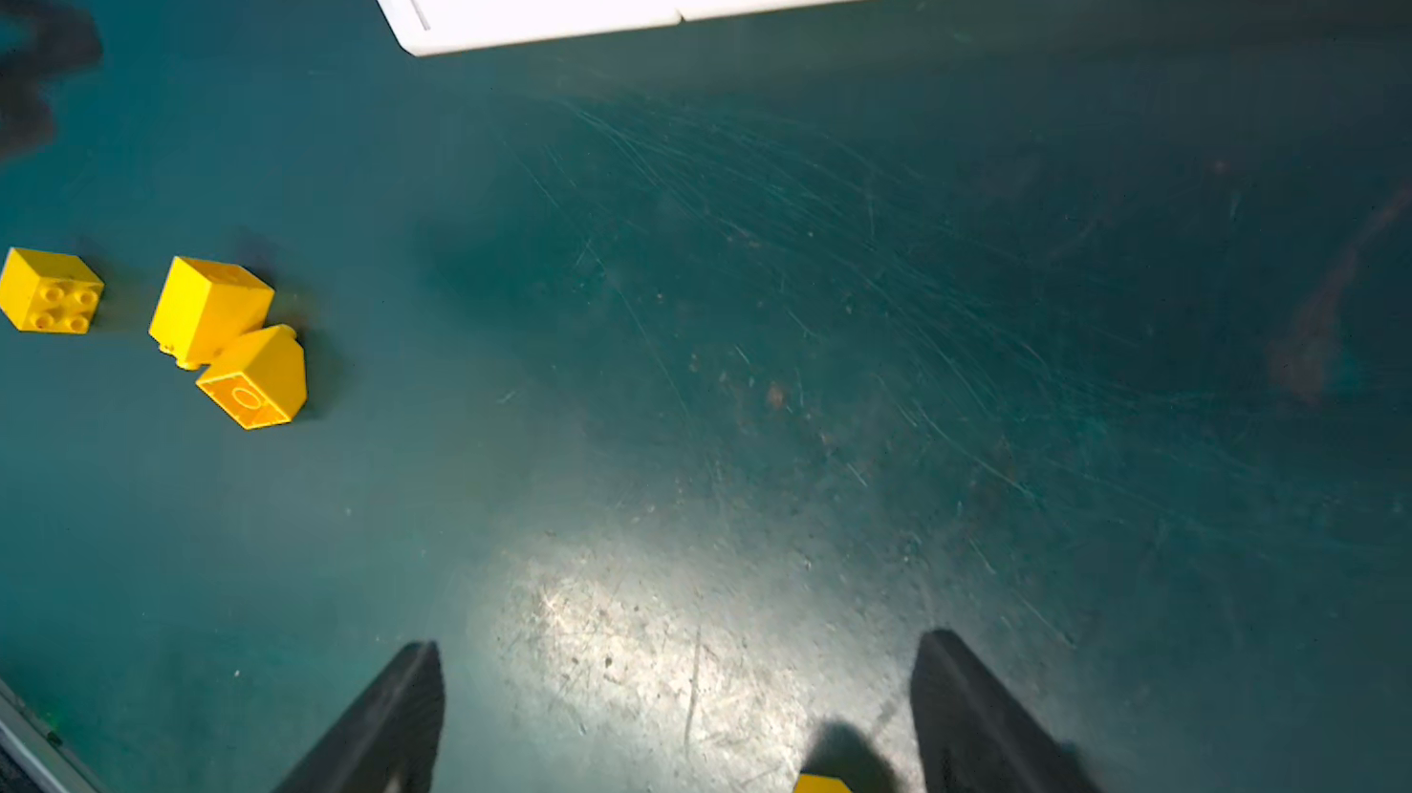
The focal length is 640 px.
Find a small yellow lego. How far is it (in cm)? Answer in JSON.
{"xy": [47, 293], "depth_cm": 35.7}
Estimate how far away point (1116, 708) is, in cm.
17.3
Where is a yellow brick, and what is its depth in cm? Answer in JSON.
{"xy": [250, 381], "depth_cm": 29.0}
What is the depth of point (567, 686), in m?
0.24
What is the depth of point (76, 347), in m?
0.39
